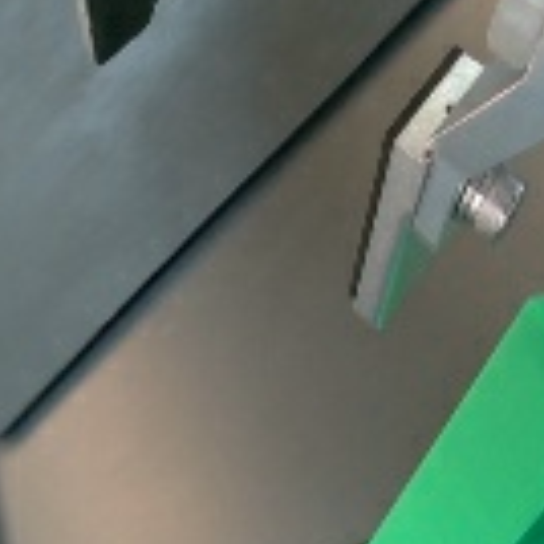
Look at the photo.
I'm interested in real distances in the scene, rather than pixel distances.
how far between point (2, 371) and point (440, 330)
22.3 centimetres.
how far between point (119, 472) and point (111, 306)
6.5 centimetres.
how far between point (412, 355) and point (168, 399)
11.7 centimetres.
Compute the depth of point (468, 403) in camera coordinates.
18.6 centimetres.
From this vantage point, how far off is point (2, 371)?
32.8 centimetres.
